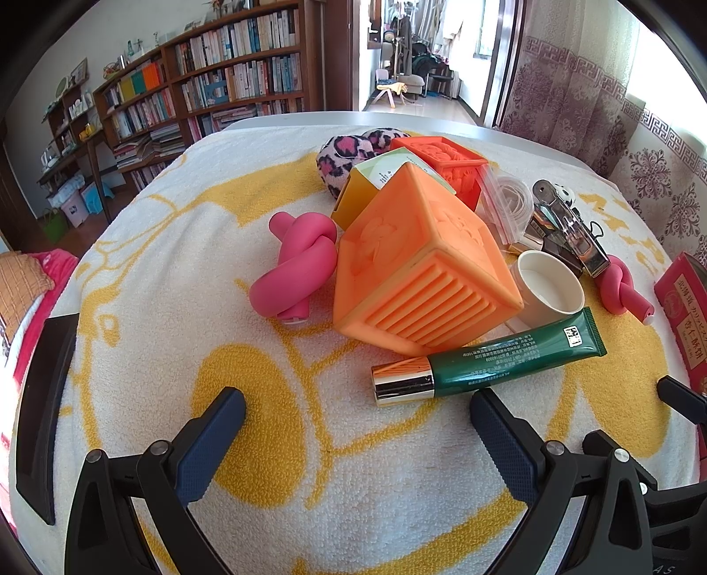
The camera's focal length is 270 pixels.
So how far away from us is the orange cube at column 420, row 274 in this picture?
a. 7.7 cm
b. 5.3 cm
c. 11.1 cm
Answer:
a
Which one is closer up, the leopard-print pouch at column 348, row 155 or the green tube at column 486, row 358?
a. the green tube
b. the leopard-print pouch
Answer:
a
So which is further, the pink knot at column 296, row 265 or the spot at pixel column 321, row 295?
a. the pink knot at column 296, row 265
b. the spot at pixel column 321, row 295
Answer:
b
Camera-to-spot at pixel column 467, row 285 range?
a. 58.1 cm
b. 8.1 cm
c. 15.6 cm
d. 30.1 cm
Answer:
b
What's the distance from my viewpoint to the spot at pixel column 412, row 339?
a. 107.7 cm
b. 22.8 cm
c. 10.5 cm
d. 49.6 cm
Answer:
c
